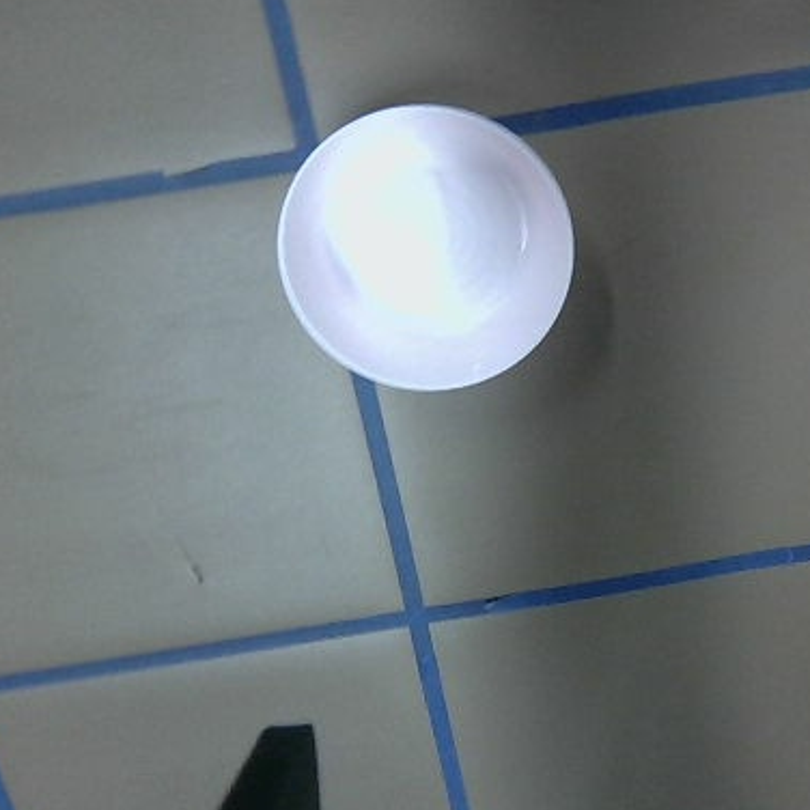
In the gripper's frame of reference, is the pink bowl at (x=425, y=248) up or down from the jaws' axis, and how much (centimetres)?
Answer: Move 8.5 centimetres up.
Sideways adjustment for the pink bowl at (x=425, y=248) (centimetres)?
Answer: I'd say 6.5 centimetres to the left.
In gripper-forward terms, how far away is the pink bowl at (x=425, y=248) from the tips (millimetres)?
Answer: Roughly 302 millimetres ahead of the tips.
